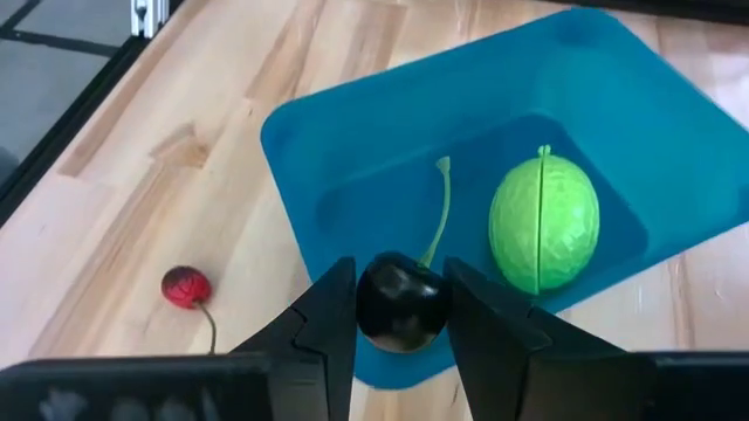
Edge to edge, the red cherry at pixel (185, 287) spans 2.4 centimetres.
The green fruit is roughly 5.7 centimetres across.
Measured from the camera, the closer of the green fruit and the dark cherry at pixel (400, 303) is the dark cherry.
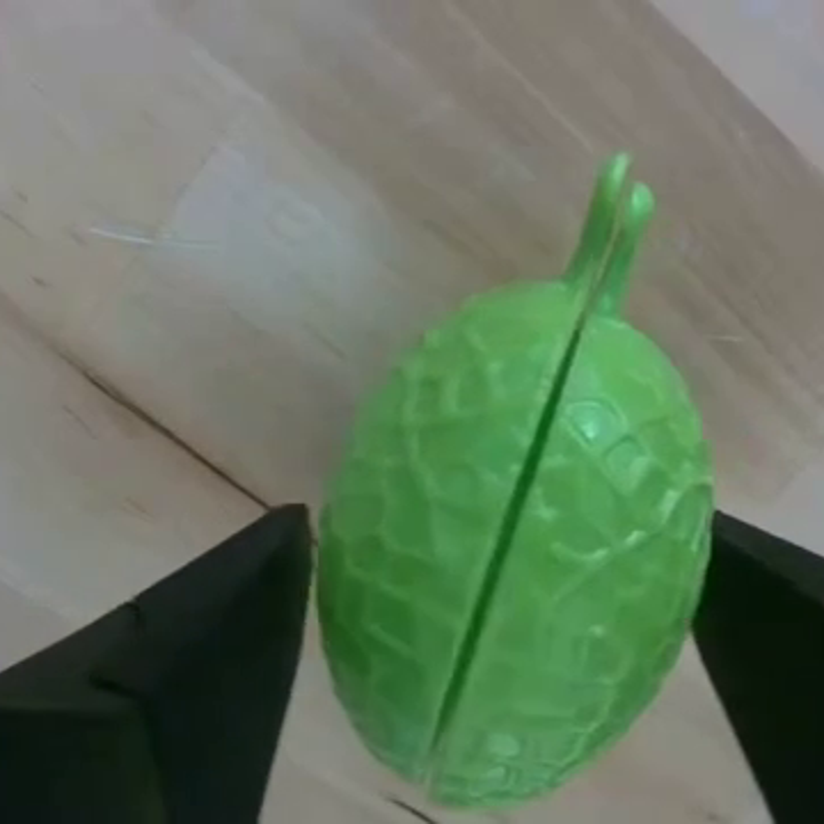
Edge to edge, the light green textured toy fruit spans 5.7 centimetres.
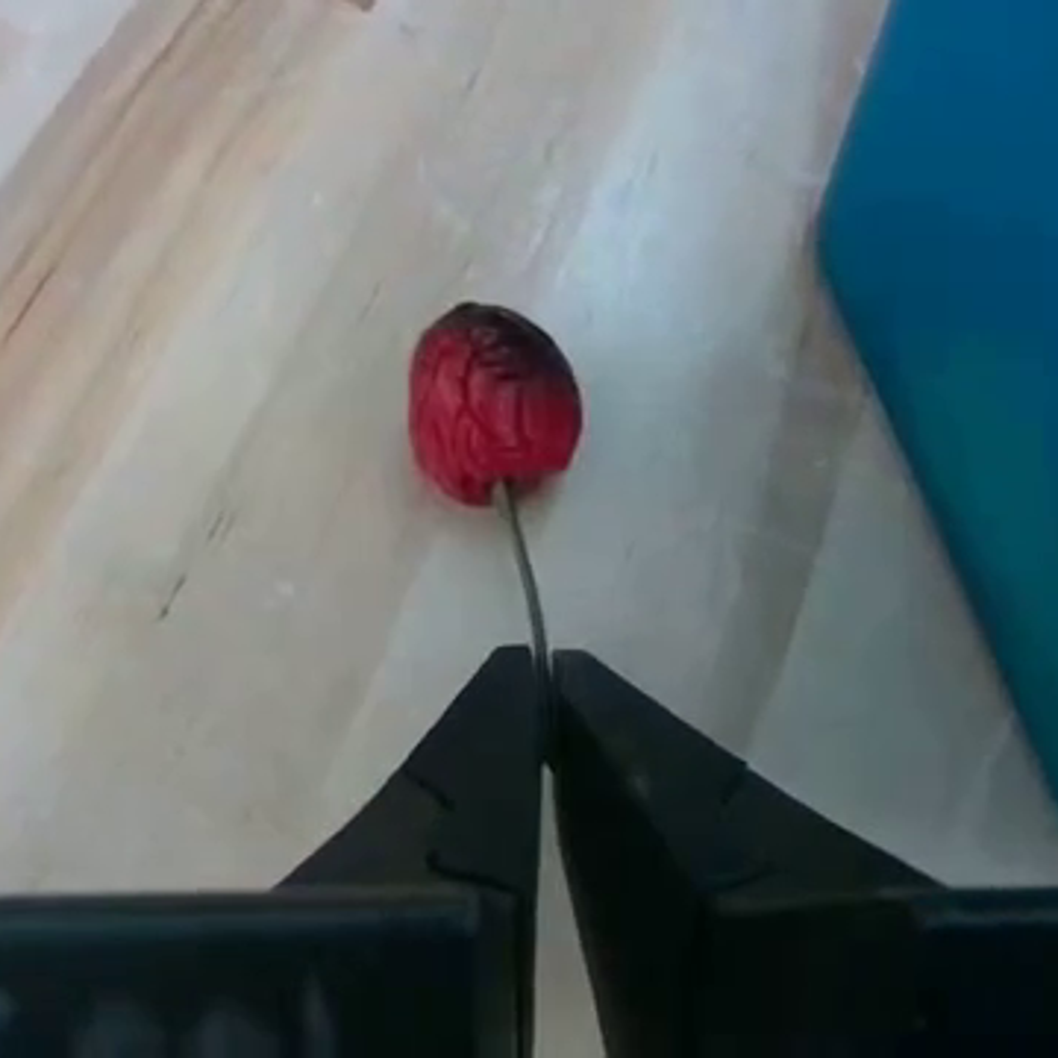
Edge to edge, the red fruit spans 2.1 centimetres.
